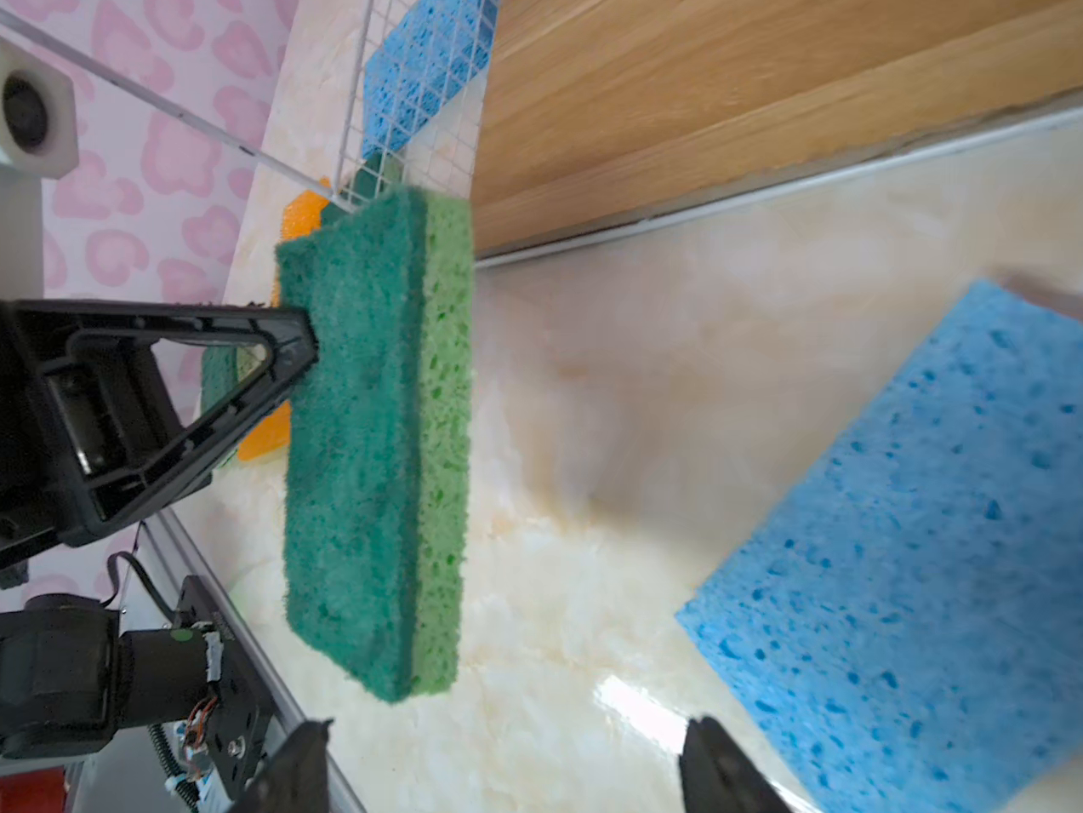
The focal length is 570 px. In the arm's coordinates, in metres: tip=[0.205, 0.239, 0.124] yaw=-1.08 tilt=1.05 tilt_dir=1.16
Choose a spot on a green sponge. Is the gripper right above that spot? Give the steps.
Green sponge: pixel (379, 460)
Where the gripper would land: (757, 688)
Offset right in the image: about -0.044 m
Offset up in the image: about 0.054 m
Image right, in the arm's axes = (cos(yaw), sin(yaw)) = (cos(-1.08), sin(-1.08)) = (0.471, -0.882)
Image up, in the arm's axes = (-sin(yaw), cos(yaw)) = (0.882, 0.471)
Move = offset right * image right + offset up * image up = -0.044 * (0.471, -0.882) + 0.054 * (0.882, 0.471) = (0.027, 0.064) m
New position = tip + move = (0.205, 0.239) + (0.027, 0.064) = (0.232, 0.303) m
Length of the move = sqrt(0.027^2 + 0.064^2) = 0.069 m
Lined up (within 0.02 m)? 0.069 >= 0.02, so no
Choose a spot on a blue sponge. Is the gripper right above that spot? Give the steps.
Blue sponge: pixel (1015, 566)
Where the gripper would land: (757, 688)
Offset right in the image: about 0.061 m
Offset up in the image: about 0.029 m
Image right, in the arm's axes = (cos(yaw), sin(yaw)) = (cos(-1.08), sin(-1.08)) = (0.471, -0.882)
Image up, in the arm's axes = (-sin(yaw), cos(yaw)) = (0.882, 0.471)
Move = offset right * image right + offset up * image up = 0.061 * (0.471, -0.882) + 0.029 * (0.882, 0.471) = (0.054, -0.040) m
New position = tip + move = (0.205, 0.239) + (0.054, -0.040) = (0.259, 0.199) m
Length of the move = sqrt(0.054^2 + (-0.040)^2) = 0.067 m
Lined up (within 0.02 m)? 0.067 >= 0.02, so no
